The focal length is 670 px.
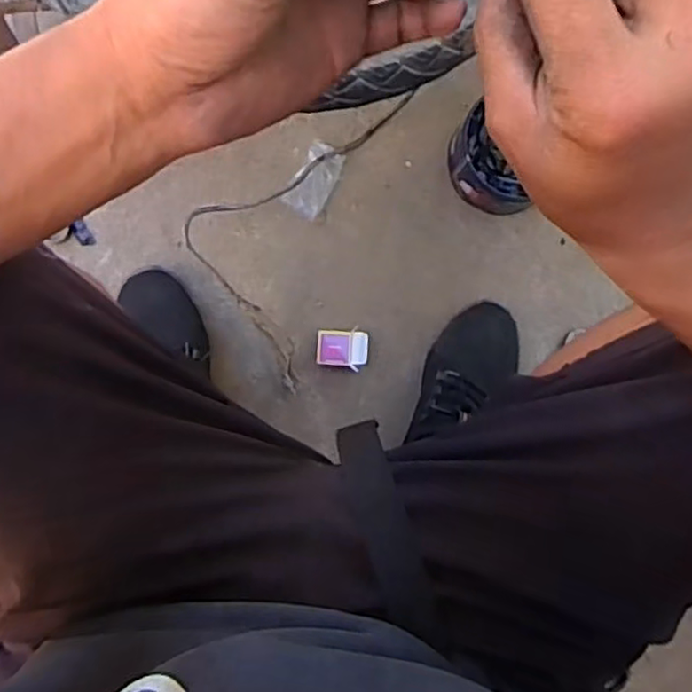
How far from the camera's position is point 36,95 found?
22.6 centimetres

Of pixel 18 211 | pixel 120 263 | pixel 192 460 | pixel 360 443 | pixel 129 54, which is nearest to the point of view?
pixel 129 54

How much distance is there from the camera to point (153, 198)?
754 millimetres

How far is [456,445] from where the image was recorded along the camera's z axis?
0.458 metres

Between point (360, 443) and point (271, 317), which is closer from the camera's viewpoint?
point (360, 443)

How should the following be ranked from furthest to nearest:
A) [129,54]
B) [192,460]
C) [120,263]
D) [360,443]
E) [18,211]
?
1. [120,263]
2. [360,443]
3. [192,460]
4. [18,211]
5. [129,54]

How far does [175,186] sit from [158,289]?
0.404 feet

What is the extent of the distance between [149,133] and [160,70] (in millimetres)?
25

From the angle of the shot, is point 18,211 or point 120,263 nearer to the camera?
point 18,211

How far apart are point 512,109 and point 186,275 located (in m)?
0.578

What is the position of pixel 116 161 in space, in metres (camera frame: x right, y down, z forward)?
(-0.084, -0.068, 0.248)

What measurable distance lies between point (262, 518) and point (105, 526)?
0.316 ft

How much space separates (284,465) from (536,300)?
1.501 ft

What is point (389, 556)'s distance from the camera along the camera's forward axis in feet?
1.424

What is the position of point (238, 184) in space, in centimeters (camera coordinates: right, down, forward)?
(-12.3, -18.5, 77.2)

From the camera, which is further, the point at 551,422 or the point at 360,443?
the point at 360,443

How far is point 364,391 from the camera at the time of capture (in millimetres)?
774

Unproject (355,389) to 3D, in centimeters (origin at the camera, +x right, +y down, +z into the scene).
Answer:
(1.1, 4.9, 77.2)

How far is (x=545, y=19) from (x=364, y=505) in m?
0.318

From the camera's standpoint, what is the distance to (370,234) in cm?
77.9

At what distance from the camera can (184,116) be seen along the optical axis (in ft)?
0.799

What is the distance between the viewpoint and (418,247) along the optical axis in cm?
78.2

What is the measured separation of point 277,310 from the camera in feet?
2.532
